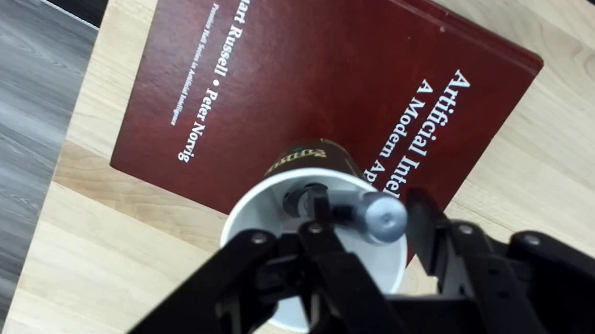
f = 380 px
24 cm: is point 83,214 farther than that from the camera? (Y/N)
Y
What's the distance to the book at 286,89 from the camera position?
About 26.1 cm
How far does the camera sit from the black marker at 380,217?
About 15.5 cm
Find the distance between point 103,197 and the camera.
About 33.5 cm
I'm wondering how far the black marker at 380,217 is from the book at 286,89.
About 13.6 cm
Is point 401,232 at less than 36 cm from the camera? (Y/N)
Y
